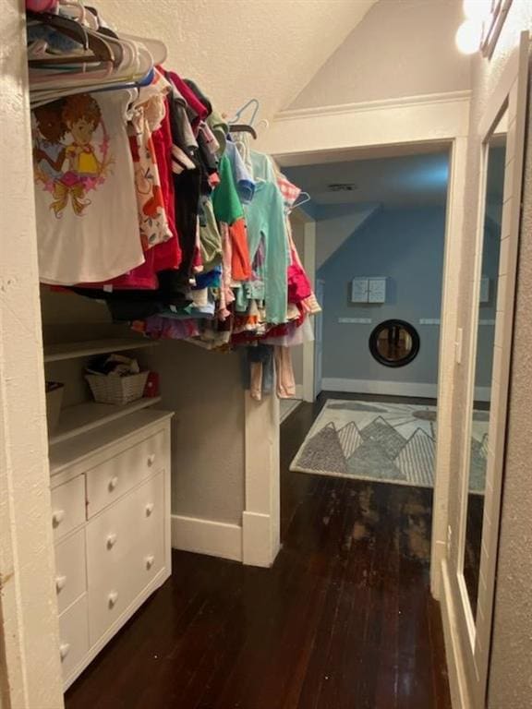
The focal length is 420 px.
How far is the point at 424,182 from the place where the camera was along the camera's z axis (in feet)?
14.3

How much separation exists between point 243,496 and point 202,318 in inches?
47.6

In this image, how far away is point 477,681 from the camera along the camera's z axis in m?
1.14

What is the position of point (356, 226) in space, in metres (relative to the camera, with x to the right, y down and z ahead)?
(1.15, -1.61, 5.31)

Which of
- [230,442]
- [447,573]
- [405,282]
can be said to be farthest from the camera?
[405,282]

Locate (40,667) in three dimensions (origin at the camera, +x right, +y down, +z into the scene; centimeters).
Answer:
(-36, 49, 66)

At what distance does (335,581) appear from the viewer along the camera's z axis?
2105 millimetres

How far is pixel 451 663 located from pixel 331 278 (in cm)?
512

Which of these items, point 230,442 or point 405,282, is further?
point 405,282

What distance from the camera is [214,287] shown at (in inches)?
47.8

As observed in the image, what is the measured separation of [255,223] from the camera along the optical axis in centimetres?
152

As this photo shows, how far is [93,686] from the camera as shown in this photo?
4.96ft

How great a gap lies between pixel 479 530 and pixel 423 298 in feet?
16.2

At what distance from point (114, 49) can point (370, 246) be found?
5609mm

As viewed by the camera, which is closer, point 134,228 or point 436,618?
point 134,228

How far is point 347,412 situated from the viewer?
16.6 ft

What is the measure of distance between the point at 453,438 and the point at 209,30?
1865mm

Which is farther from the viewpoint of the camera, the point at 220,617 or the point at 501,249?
the point at 220,617

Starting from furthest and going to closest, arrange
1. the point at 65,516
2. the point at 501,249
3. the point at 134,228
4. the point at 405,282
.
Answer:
the point at 405,282 > the point at 65,516 > the point at 501,249 > the point at 134,228

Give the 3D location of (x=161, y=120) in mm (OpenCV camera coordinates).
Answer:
(-229, -510, 919)

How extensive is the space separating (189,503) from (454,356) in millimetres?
1561

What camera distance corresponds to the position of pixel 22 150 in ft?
2.01

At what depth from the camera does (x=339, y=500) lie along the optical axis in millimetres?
2926
